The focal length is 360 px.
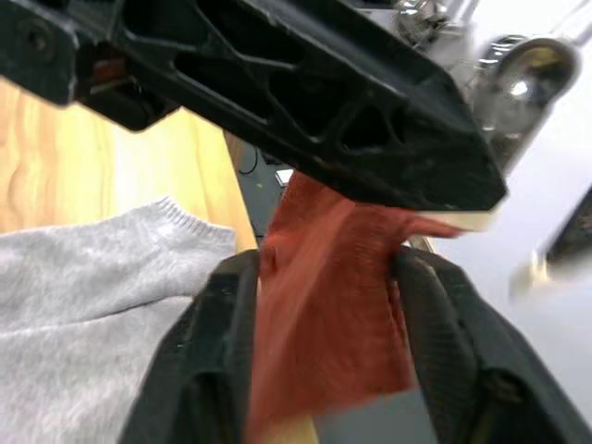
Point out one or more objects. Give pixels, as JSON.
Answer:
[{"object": "brick red sock", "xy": [328, 315]}]

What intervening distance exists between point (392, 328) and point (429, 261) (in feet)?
0.094

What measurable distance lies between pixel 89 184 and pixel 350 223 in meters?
0.265

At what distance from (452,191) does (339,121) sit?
2.9 cm

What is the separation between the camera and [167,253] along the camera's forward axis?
0.834 feet

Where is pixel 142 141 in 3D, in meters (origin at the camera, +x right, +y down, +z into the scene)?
(-0.145, -0.073, 0.335)

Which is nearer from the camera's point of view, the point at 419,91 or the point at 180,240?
the point at 419,91

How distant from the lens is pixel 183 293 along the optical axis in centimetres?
23.9

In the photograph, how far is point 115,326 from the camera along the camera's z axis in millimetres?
216

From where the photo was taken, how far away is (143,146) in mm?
330

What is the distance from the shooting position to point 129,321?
0.220 metres

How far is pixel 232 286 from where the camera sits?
75mm

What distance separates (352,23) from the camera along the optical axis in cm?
6.3

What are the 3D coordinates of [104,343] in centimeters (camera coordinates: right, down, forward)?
(-11.3, 7.3, 20.9)

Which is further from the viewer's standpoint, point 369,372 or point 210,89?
point 369,372

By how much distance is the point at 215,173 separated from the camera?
335 millimetres

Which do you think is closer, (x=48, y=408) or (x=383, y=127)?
(x=383, y=127)

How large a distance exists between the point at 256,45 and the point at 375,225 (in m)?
0.052
